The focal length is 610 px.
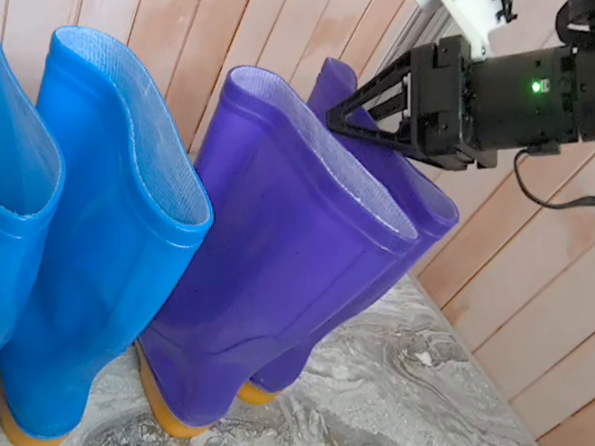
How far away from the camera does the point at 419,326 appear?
0.776 m

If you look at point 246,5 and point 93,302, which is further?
point 246,5

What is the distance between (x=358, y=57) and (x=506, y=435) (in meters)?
0.479

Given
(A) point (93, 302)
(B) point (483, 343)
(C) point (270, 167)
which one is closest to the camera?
(A) point (93, 302)

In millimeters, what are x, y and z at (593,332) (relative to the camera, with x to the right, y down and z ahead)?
(325, 115, 777)

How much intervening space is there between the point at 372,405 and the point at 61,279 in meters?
0.396

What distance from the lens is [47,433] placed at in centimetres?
42.5

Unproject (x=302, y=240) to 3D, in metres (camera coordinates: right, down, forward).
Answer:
(-0.001, 0.010, 0.393)

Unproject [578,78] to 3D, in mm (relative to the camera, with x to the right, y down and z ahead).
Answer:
(154, -78, 383)

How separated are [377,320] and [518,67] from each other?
15.69 inches

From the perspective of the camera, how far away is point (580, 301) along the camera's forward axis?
786 mm

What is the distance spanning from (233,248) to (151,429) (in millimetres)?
183

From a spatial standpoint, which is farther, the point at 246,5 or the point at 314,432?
the point at 246,5

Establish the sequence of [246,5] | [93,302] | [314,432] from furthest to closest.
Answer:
[246,5]
[314,432]
[93,302]

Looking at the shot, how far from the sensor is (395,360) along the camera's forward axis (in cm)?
71.6

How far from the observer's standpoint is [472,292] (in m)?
0.877

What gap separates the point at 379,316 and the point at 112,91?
49.1 centimetres

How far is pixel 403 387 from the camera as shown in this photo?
2.277 feet

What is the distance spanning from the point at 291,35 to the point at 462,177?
296mm

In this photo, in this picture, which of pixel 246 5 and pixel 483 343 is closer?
pixel 246 5

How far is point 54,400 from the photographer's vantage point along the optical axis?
40.4 centimetres

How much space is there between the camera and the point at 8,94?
29.9 centimetres

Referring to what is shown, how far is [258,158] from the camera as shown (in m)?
0.409
